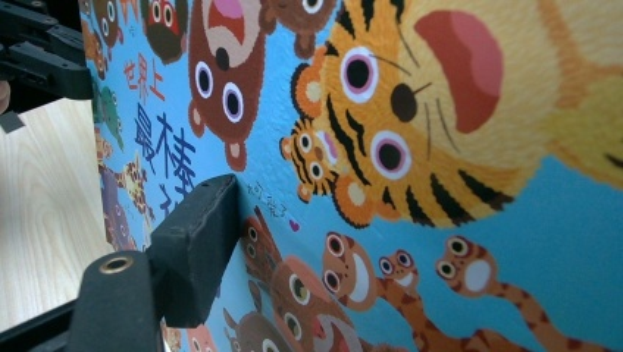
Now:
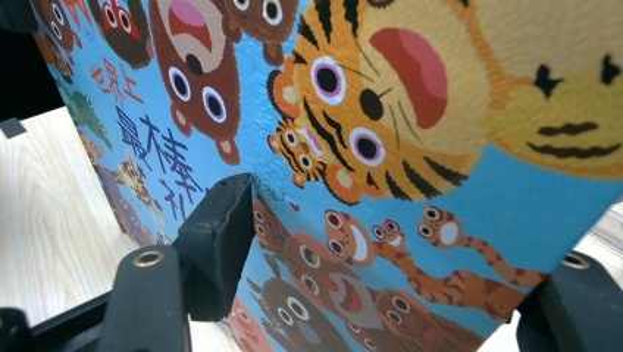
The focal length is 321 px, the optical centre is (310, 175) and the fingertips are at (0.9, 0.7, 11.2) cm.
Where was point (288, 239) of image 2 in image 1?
[279, 266]
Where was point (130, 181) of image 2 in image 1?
[130, 184]
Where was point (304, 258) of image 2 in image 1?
[293, 292]
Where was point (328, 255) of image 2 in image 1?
[320, 291]
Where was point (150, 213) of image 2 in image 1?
[141, 222]
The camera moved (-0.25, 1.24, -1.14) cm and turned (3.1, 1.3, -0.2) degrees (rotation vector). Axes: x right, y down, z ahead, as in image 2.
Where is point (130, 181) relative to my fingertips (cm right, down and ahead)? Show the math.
Match in image 1: (130, 184)
Lens distortion: small
Without the rotation = (130, 184) rotated by (-3.1, -1.3, 0.2) degrees = (120, 201)
Parallax in y = 201 - 181 = 20 px
Pixels from centre = 201 - 175 = 26 px
Depth = (focal length · move down - pixels from centre · move ahead) / parallax = (321 · 1.24 - 26 · (-1.14)) / 20 = (398.04 - (-29.64)) / 20 = 427.68 / 20 = 21.4 cm
Right of the camera ≈ -12.2 cm
Down from the camera ≈ 0.4 cm
From the fingertips = (right, down, depth) - fingertips = (-12.2, 0.4, 21.4) - (0.9, 0.7, 11.2) = (-13.1, -0.3, 10.2) cm
Between the fingers? no
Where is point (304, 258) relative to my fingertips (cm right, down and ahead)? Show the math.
Match in image 1: (293, 292)
Lens distortion: small
Without the rotation = (293, 292) rotated by (-3.1, -1.3, 0.2) degrees = (285, 312)
Parallax in y = 312 - 258 = 54 px
Pixels from centre = 312 - 175 = 137 px
Depth = (focal length · move down - pixels from centre · move ahead) / parallax = (321 · 1.24 - 137 · (-1.14)) / 54 = (398.04 - (-156.18)) / 54 = 554.22 / 54 = 10.3 cm
Right of the camera = (x - centre x) · depth / focal length = (304 - 310) · 10.3 / 321 = -0.2 cm
Down from the camera = (y - centre y) · depth / focal length = (258 - 175) · 10.3 / 321 = 2.7 cm
From the fingertips = (right, down, depth) - fingertips = (-0.2, 2.7, 10.3) - (0.9, 0.7, 11.2) = (-1.1, 2.0, -0.9) cm
Between the fingers? maybe
